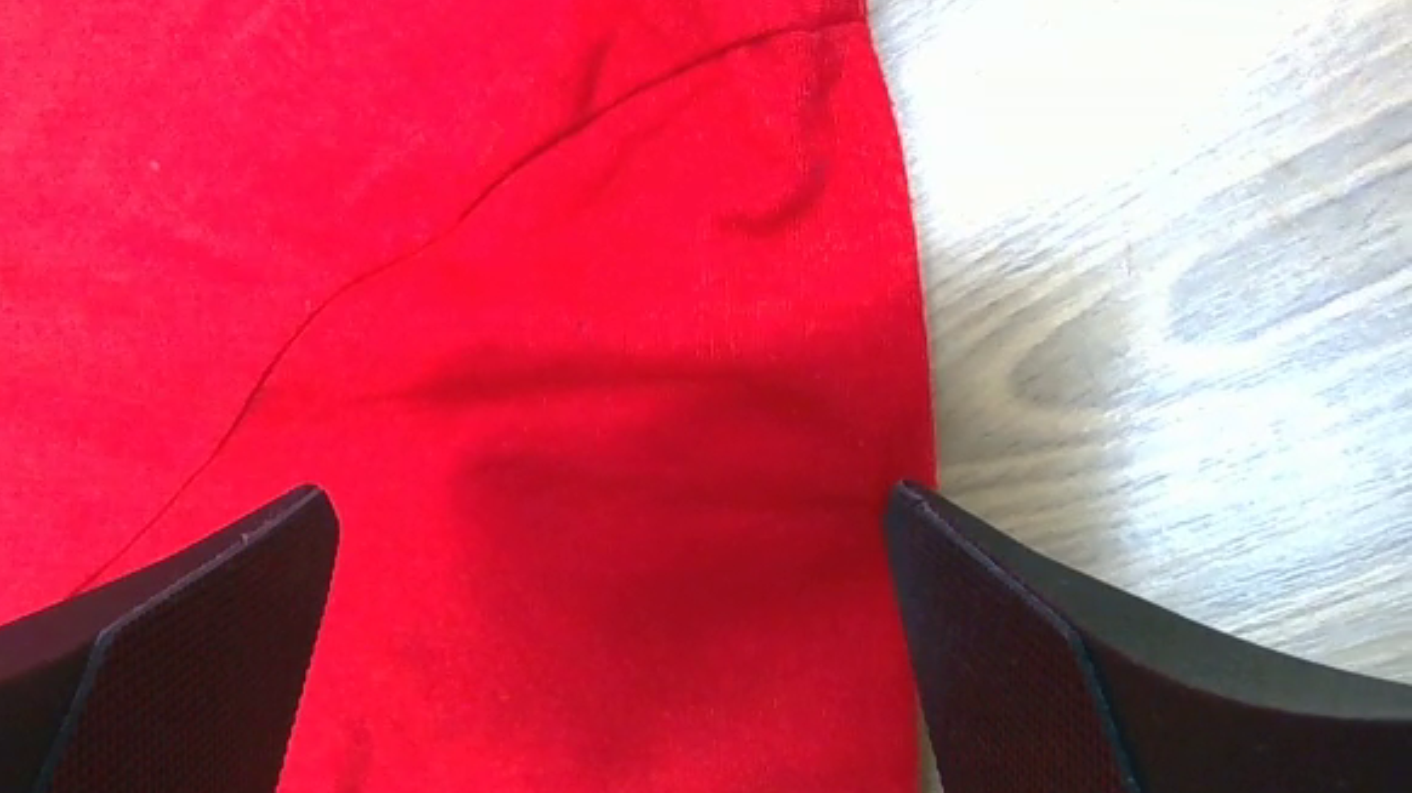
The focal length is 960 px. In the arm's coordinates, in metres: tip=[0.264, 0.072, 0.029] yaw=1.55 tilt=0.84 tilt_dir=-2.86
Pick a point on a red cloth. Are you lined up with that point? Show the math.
Red cloth: pixel (423, 158)
Where the gripper would land, going straight down: (639, 489)
Offset right in the picture ~ -0.039 m
Offset up in the picture ~ 0.058 m
Picture right, in the arm's axes = (cos(yaw), sin(yaw)) = (cos(1.55), sin(1.55)) = (0.021, 1.000)
Picture up, in the arm's axes = (-sin(yaw), cos(yaw)) = (-1.000, 0.021)
Move = offset right * picture right + offset up * picture up = -0.039 * (0.021, 1.000) + 0.058 * (-1.000, 0.021) = (-0.059, -0.038) m
New position = tip + move = (0.264, 0.072) + (-0.059, -0.038) = (0.205, 0.034) m
Distance to move = sqrt((-0.059)**2 + (-0.038)**2) = 0.070 m
Lined up (within 0.02 m)? 0.070 >= 0.02, so no
